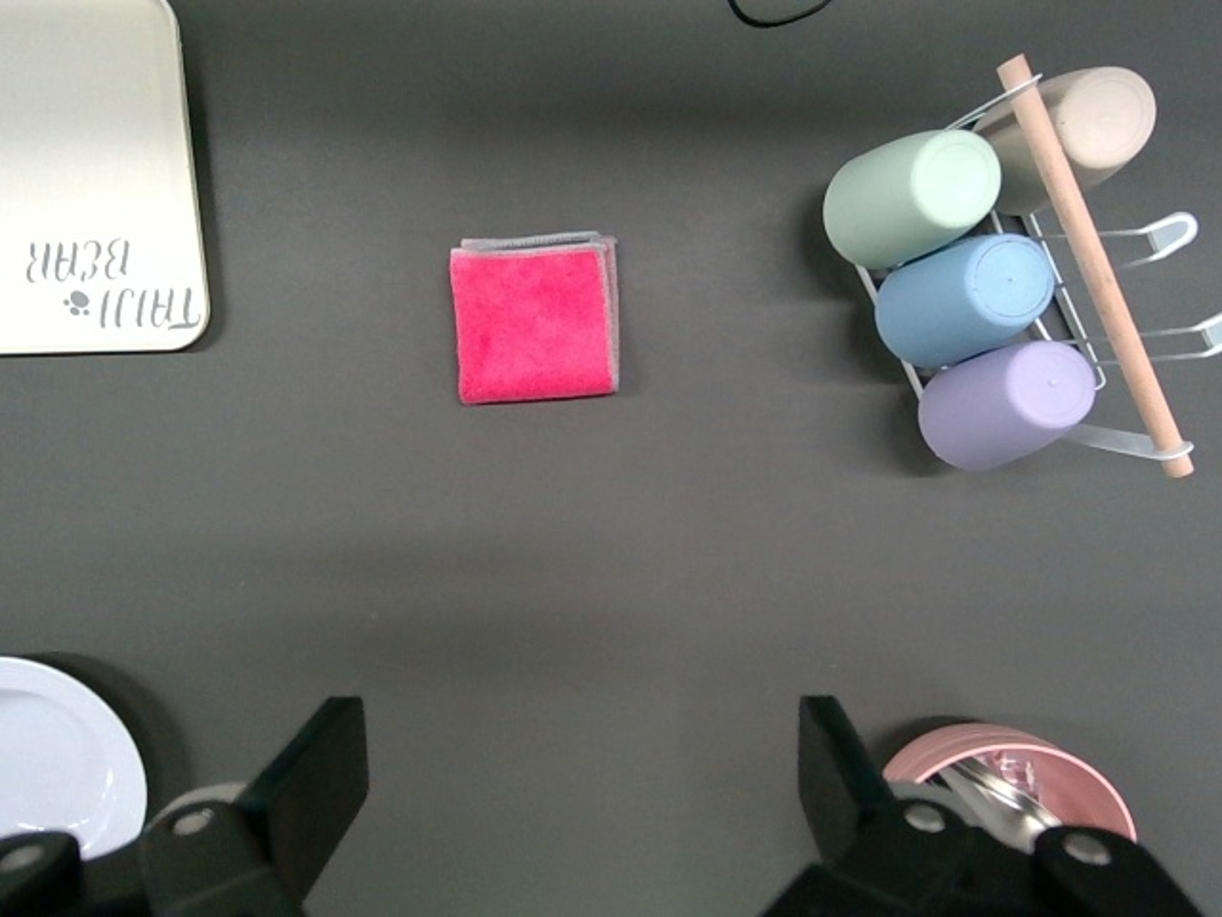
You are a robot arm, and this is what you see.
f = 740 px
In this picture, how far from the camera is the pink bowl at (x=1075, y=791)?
22.1 in
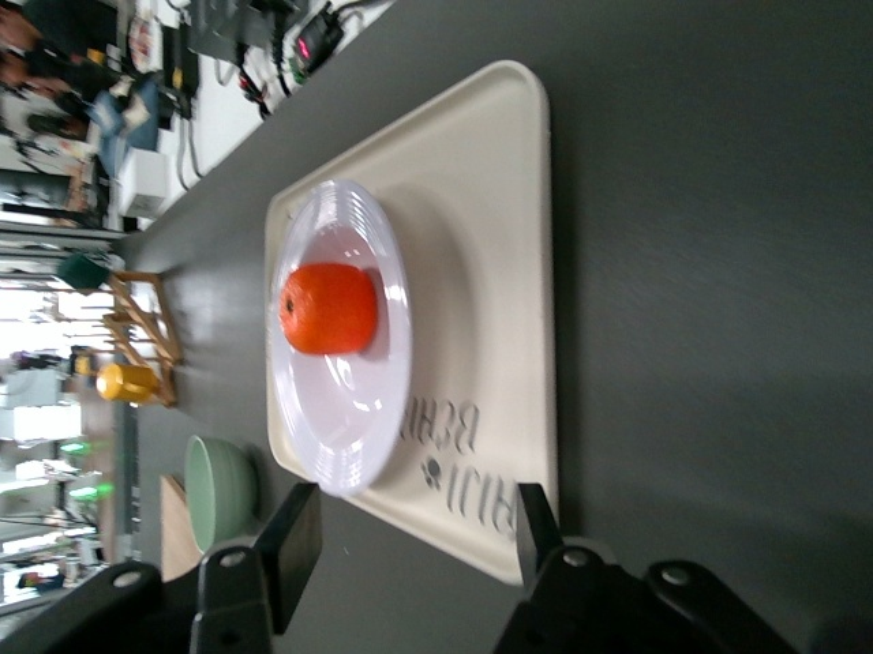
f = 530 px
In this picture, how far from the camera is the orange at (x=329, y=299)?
13.9 in
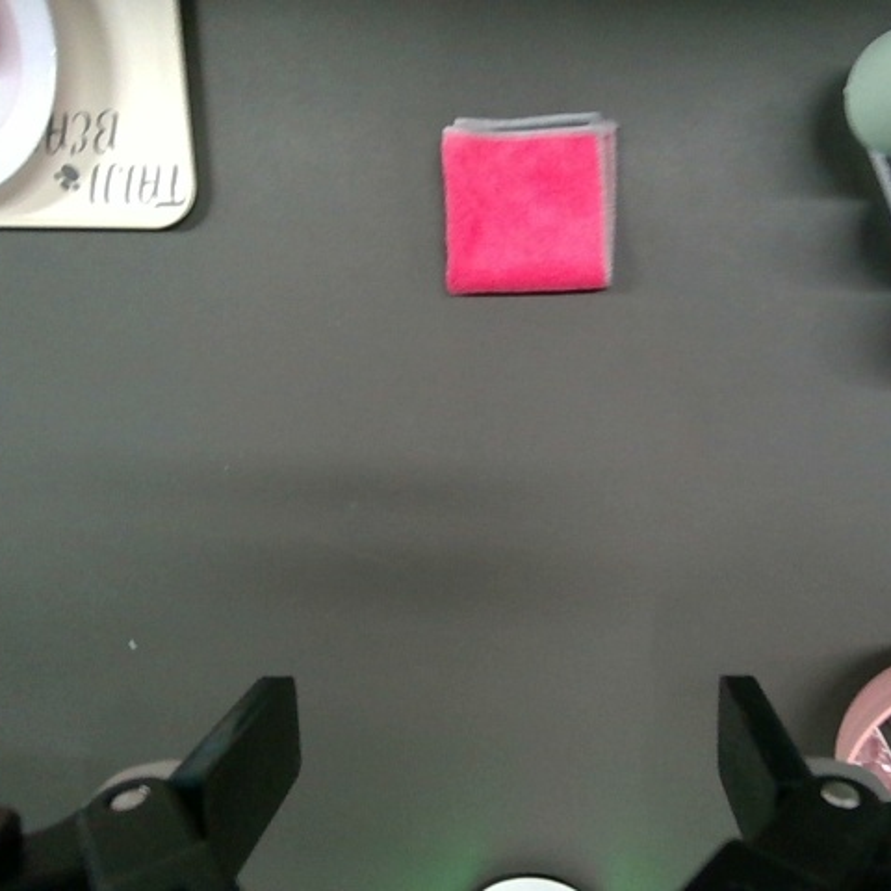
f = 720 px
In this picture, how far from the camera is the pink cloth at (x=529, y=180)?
19.9 in
